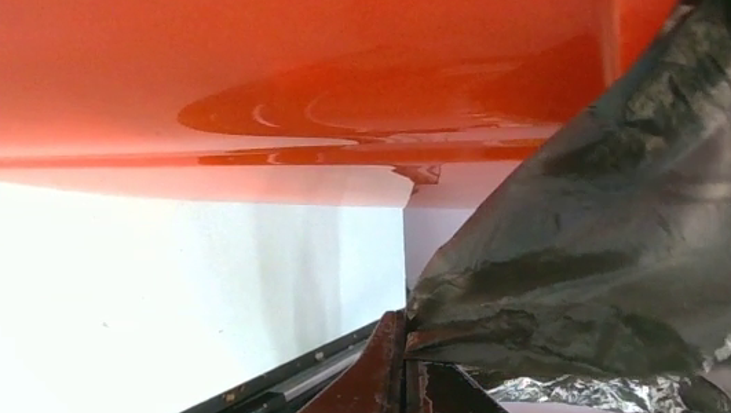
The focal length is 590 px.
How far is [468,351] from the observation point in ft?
0.345

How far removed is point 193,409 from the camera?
50.0 centimetres

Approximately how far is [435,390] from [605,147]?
4.6cm

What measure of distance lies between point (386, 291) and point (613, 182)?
736mm

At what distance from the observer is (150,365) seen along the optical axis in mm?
461

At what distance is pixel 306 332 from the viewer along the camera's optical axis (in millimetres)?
649

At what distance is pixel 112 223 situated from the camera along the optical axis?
17.22 inches

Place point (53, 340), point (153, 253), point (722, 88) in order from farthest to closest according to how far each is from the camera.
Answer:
point (153, 253) → point (53, 340) → point (722, 88)

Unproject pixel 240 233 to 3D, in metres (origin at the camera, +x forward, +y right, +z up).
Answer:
(0.556, -0.114, -0.026)

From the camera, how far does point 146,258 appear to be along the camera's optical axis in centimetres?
46.2

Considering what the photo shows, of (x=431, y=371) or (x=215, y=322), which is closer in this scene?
(x=431, y=371)

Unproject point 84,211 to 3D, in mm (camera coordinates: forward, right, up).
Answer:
(418, -190, -4)

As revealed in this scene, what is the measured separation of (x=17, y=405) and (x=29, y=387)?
1.2 centimetres

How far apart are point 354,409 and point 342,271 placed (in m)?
0.637

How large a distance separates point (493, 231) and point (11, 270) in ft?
1.194

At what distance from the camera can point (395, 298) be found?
846mm

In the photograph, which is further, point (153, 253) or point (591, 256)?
point (153, 253)

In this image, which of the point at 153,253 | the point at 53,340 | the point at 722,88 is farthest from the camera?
the point at 153,253

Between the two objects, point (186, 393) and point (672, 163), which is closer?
point (672, 163)

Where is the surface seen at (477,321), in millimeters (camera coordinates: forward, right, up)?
(102, 20, -20)

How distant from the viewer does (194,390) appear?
0.500m

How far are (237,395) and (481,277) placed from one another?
0.498m

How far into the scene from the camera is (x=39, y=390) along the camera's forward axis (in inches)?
15.12
